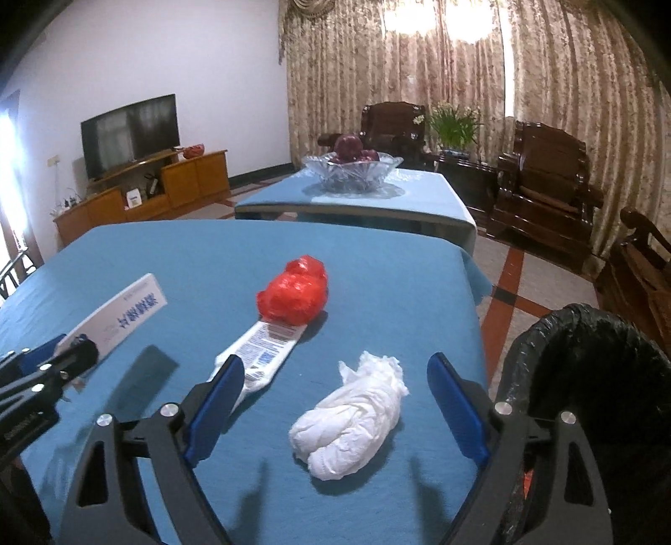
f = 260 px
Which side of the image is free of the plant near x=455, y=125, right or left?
Left.
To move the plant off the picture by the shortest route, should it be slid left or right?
Right.
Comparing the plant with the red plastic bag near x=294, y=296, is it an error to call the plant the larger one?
No.
